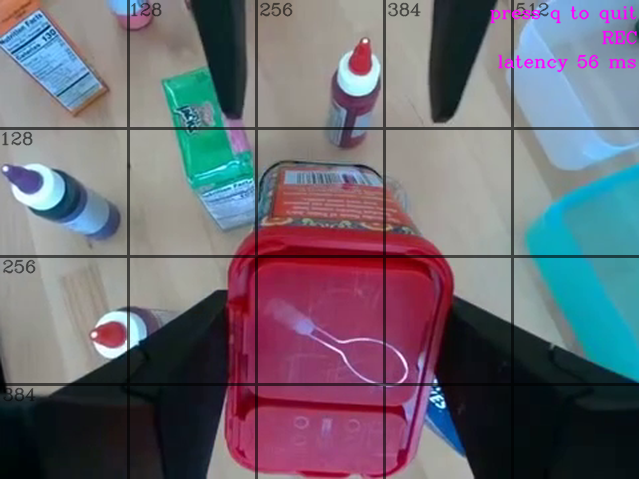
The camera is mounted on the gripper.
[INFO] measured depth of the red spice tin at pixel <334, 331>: 3.6 in
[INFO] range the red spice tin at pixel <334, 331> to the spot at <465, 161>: 12.7 in
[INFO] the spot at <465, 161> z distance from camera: 14.9 in
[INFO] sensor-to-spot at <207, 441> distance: 3.2 in
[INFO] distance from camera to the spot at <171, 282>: 13.7 in
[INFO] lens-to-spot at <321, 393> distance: 3.8 in
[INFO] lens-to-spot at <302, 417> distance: 3.8 in
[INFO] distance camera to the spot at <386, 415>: 3.9 in
